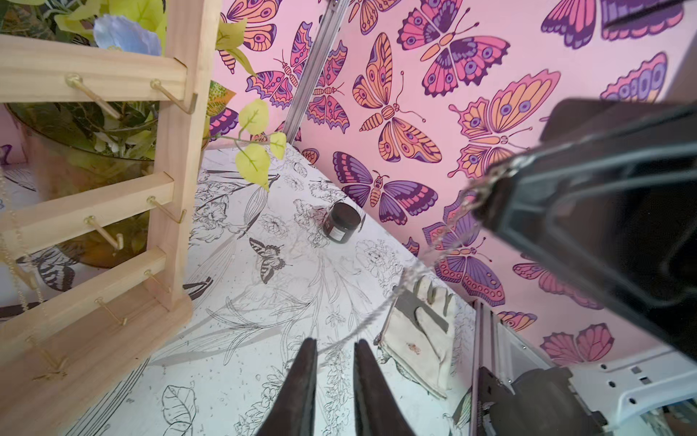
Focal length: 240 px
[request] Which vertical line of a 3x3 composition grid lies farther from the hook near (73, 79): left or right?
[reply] right
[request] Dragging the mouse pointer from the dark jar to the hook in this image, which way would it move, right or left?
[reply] left
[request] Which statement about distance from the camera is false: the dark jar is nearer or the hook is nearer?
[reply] the dark jar is nearer
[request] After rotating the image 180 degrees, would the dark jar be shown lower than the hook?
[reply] no
